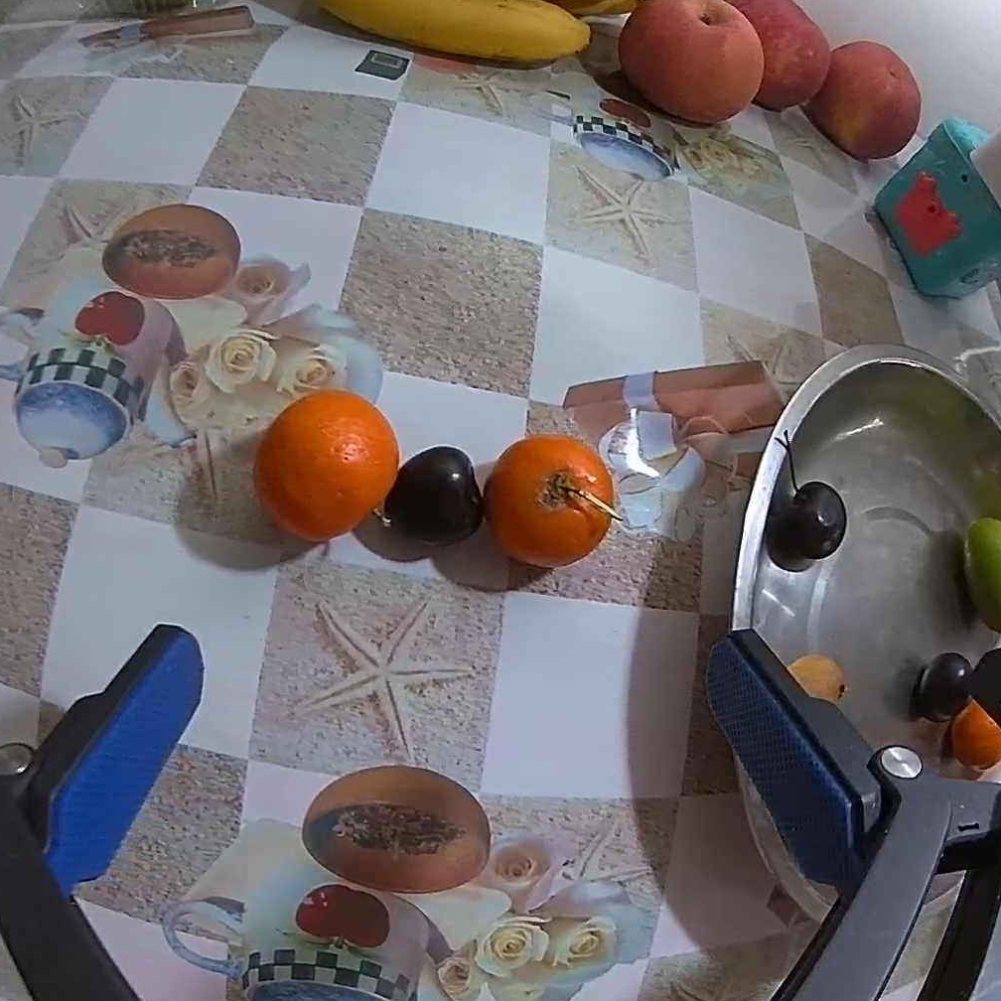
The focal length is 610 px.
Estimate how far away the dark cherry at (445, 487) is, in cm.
16.9
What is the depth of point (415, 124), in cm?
22.9
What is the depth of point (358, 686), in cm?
16.4
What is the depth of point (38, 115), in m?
0.20
